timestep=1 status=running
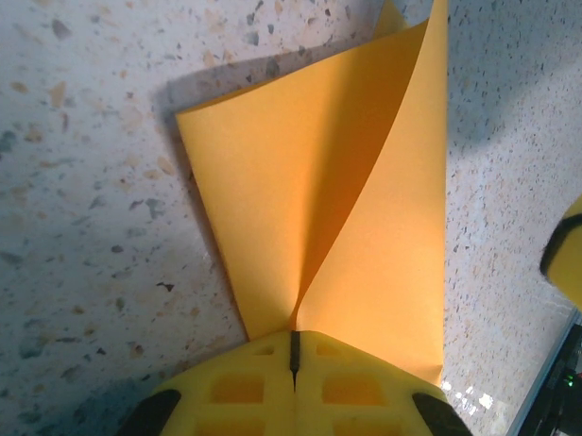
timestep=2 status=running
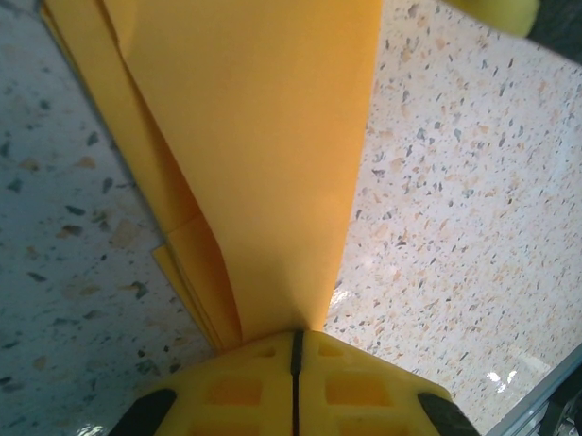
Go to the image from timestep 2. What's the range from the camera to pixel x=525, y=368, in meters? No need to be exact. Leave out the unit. 0.22
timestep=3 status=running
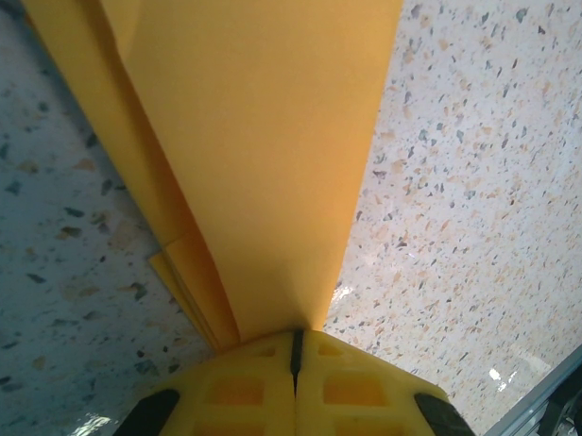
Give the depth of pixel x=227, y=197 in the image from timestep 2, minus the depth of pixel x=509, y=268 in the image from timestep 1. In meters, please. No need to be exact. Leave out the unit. -0.15
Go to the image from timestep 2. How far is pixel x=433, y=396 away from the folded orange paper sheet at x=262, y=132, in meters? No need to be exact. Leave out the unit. 0.05
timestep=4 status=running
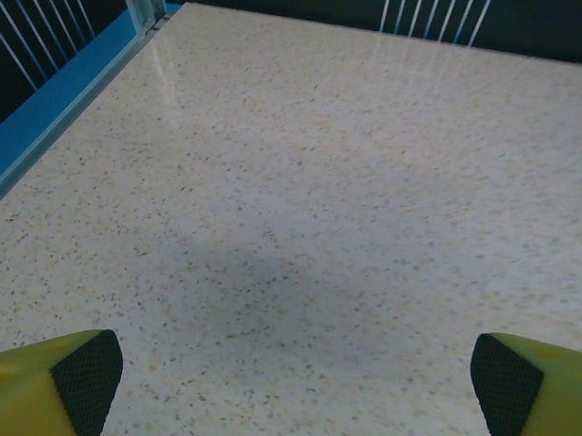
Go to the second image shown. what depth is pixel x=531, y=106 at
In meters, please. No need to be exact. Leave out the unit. 0.11
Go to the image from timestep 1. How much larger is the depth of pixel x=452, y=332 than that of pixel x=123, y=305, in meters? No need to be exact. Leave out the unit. 0.11
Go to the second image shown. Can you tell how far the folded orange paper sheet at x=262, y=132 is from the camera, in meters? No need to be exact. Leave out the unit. 0.06
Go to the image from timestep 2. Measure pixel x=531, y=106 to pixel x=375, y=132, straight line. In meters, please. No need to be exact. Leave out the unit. 0.07
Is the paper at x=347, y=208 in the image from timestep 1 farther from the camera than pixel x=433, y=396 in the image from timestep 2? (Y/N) Y
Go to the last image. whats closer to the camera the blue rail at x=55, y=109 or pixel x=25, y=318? pixel x=25, y=318
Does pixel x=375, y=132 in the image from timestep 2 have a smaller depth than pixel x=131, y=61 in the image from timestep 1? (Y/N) N
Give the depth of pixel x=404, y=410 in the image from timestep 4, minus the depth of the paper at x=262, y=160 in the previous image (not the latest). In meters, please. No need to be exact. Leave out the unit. 0.15
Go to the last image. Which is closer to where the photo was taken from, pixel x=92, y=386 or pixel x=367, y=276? pixel x=92, y=386
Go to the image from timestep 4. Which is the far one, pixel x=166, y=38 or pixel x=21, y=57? pixel x=166, y=38
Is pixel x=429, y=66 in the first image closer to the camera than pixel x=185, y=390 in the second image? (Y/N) N
